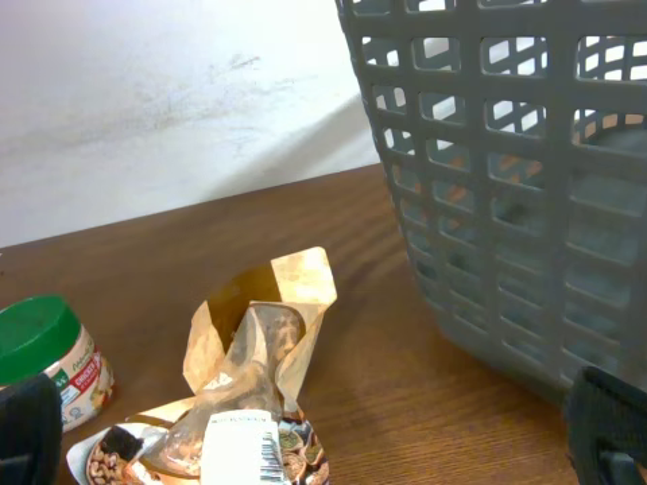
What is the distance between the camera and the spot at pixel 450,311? It's roughly 26.9 centimeters from the lens.
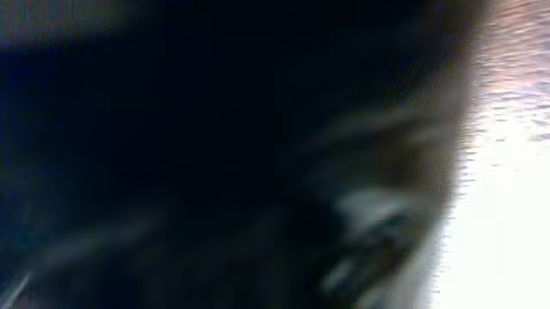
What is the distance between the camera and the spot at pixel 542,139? It's roughly 7.6 centimeters from the lens.
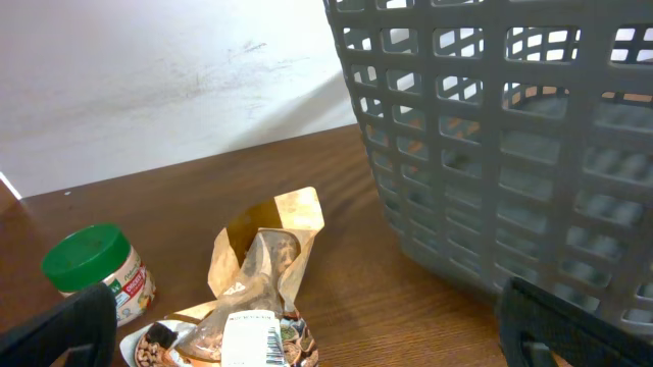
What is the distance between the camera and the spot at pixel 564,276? It's roughly 17.4 centimeters from the lens.
